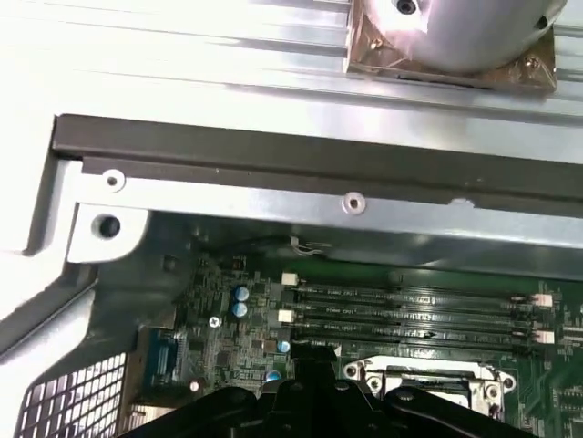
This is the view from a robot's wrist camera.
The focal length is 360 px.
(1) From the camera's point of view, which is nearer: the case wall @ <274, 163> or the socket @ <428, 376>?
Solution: the case wall
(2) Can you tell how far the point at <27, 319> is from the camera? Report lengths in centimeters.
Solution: 7.5 cm
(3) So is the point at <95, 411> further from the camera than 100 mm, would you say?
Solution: yep
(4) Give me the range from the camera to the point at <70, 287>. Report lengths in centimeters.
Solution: 7.8 cm
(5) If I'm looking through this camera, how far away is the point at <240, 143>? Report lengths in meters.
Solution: 0.078 m
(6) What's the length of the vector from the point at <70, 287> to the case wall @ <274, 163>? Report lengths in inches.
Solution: 2.1 in
